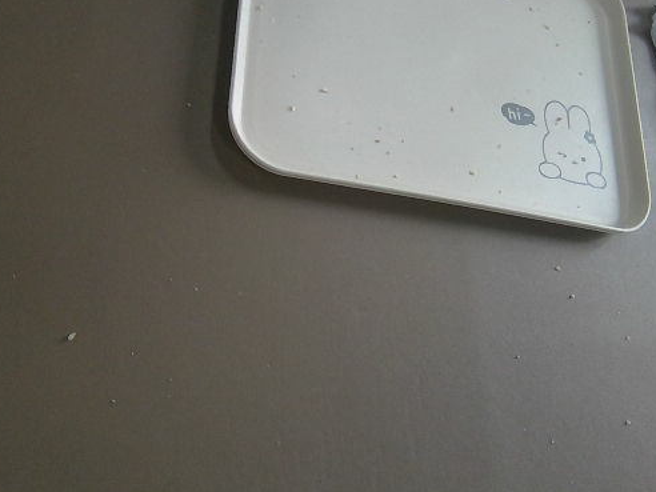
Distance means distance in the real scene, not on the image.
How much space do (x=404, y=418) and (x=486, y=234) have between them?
128 millimetres

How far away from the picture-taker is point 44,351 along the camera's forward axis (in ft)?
0.936

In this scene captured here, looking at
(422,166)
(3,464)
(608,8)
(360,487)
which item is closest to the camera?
(3,464)

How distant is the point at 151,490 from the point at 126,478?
1.3cm

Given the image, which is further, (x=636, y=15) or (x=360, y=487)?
(x=636, y=15)

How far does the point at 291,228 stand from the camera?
1.129ft

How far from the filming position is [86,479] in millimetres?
279

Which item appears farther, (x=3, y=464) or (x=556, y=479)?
(x=556, y=479)

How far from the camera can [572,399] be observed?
0.386 meters

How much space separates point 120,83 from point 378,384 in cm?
21.2

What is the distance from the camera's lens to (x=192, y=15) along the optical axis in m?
0.353

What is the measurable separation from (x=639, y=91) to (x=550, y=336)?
0.749 ft

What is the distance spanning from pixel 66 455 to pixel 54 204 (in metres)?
0.115

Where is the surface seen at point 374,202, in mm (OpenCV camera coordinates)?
(27, -26, 368)

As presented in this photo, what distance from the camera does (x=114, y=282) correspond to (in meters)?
0.303

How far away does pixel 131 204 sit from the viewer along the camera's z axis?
1.034 feet

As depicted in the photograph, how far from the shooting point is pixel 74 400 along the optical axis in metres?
0.285

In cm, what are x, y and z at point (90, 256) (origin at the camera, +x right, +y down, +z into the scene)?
(-11.4, 0.5, 30.2)

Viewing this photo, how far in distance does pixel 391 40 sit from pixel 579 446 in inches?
11.04

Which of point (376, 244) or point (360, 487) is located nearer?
point (360, 487)

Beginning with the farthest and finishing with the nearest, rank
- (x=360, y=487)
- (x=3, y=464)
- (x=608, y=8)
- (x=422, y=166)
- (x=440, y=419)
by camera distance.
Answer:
(x=608, y=8) > (x=422, y=166) > (x=440, y=419) > (x=360, y=487) > (x=3, y=464)

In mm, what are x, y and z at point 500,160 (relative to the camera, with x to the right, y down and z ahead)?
(115, -57, 409)

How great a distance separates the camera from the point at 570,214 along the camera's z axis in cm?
42.0
